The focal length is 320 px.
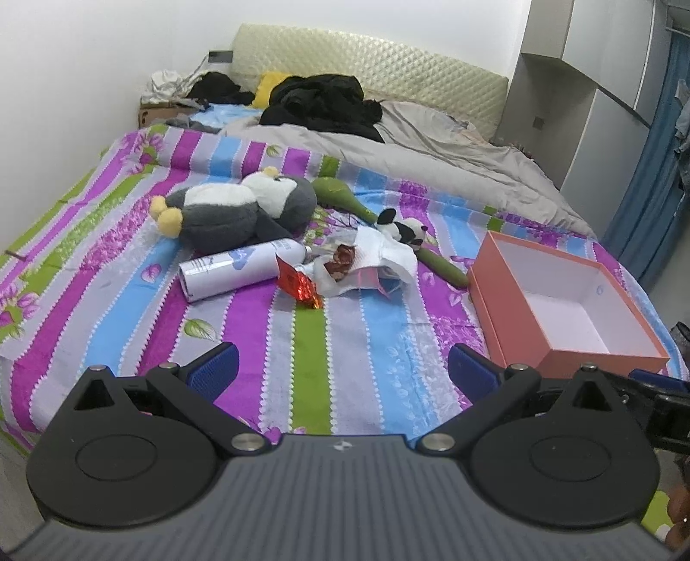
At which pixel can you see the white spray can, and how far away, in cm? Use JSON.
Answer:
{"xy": [242, 268], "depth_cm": 47.2}

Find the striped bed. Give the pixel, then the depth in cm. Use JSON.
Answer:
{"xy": [311, 345], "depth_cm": 42.4}

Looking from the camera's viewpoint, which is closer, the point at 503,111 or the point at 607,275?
the point at 607,275

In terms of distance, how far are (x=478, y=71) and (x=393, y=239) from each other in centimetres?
186.6

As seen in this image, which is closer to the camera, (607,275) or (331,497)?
(331,497)

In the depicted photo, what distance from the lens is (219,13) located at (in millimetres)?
1478

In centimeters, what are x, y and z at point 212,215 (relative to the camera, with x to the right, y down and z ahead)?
(-21.0, -8.8, 47.8)

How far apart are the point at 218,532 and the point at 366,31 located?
2.24m

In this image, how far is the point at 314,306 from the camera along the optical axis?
49.0cm

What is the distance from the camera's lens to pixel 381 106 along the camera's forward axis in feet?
3.88

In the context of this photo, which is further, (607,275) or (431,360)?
(607,275)

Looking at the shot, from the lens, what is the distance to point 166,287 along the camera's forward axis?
1.467 ft

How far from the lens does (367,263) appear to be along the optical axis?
1.685ft

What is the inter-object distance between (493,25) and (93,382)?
98.69 inches

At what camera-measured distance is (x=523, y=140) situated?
1982 millimetres

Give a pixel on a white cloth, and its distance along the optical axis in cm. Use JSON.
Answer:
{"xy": [388, 255], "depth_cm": 51.2}

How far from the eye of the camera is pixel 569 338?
0.52 meters

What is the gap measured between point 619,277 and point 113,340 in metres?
1.21

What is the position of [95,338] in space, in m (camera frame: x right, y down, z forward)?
(-0.333, 0.089, 0.331)

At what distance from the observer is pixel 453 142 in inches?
45.06
